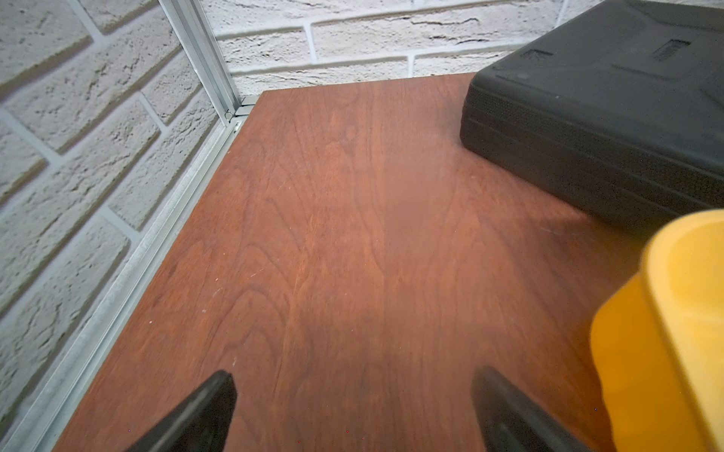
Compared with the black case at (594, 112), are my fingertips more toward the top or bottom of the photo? bottom
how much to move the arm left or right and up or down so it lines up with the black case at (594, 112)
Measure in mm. right: 155, up: 79
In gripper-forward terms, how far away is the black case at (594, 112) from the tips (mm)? 118
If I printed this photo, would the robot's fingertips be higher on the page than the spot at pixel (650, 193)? no
